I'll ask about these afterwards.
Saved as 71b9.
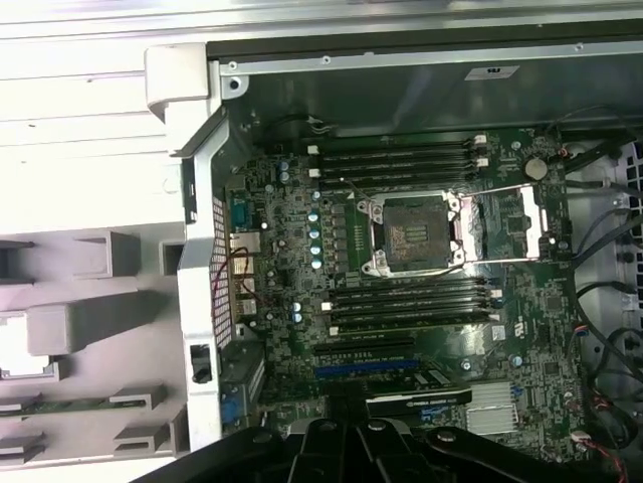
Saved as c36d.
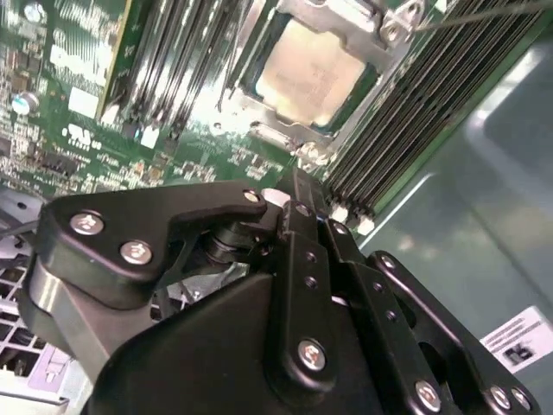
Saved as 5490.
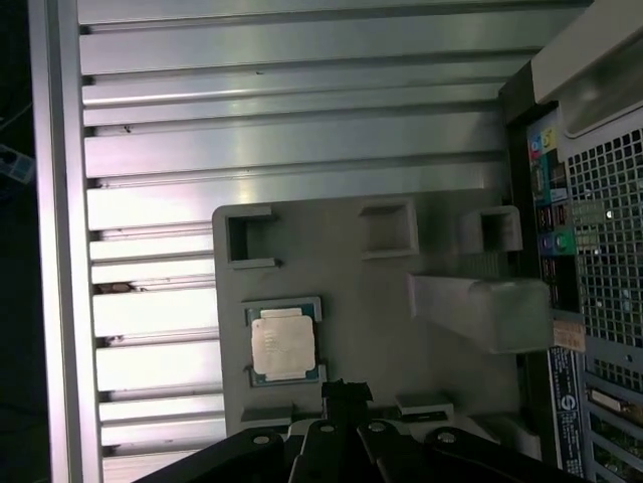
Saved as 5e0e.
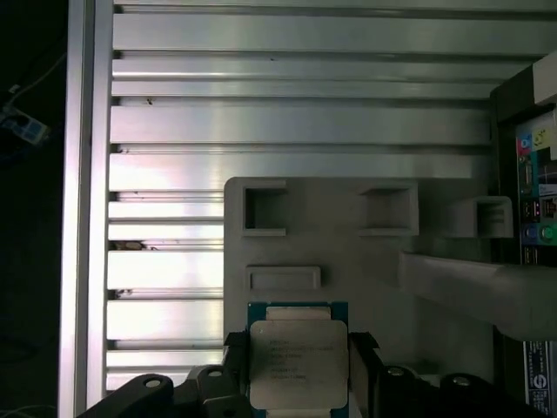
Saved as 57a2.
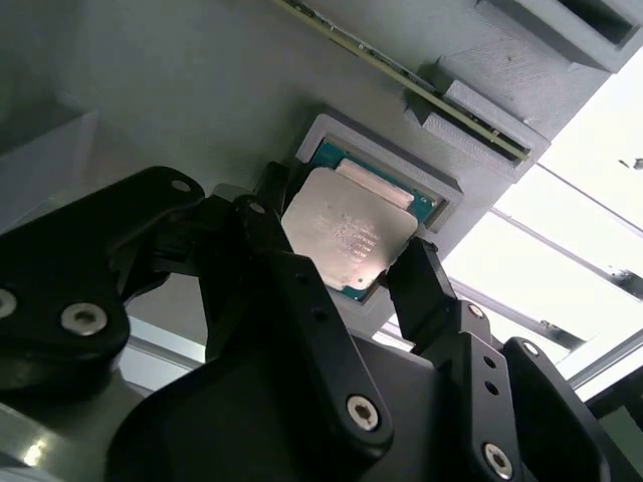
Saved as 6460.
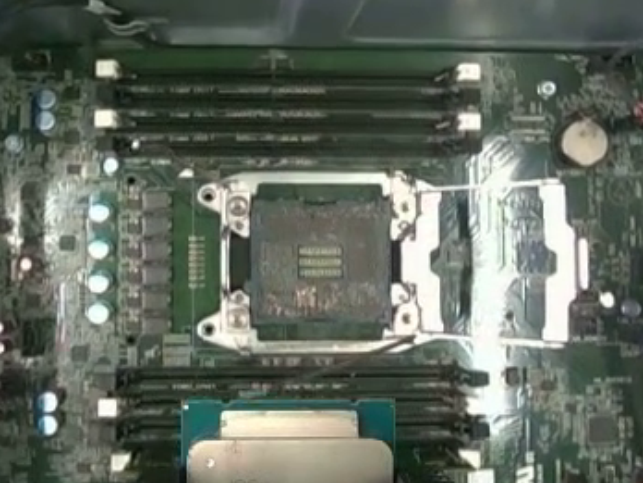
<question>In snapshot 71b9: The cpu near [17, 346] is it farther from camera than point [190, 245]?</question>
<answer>yes</answer>
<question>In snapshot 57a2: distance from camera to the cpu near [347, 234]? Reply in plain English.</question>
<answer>That's 5.6in.</answer>
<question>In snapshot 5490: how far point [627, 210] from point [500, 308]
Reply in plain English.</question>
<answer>It comes to 4.5in.</answer>
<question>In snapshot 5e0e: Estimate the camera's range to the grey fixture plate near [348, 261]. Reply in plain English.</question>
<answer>10.9in or so.</answer>
